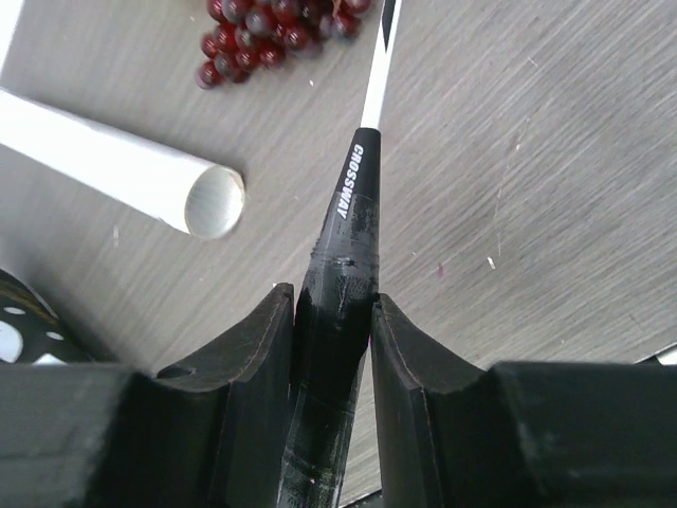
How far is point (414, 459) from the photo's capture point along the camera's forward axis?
7.3 cm

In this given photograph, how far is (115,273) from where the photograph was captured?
1.625ft

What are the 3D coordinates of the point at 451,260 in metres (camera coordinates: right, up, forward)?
(0.077, -0.005, 0.287)

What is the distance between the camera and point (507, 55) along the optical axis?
0.831 ft

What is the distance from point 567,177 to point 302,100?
0.665ft

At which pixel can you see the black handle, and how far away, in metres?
[344,243], 0.132 metres

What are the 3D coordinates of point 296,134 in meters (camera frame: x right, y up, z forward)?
(-0.035, 0.097, 0.338)

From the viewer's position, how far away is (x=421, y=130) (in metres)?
0.286

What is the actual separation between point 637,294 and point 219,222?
31.1 centimetres

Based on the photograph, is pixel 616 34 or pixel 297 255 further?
pixel 297 255

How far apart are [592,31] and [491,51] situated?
0.055 meters

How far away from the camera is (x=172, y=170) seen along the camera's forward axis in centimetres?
33.6

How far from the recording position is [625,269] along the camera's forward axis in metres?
0.237

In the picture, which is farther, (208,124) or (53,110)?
(53,110)

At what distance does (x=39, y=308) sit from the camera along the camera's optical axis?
0.507m

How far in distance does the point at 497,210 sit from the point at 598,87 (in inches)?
3.43

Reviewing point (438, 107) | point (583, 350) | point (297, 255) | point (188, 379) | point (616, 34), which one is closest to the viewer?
point (188, 379)

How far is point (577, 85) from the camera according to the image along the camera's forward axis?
0.237 meters
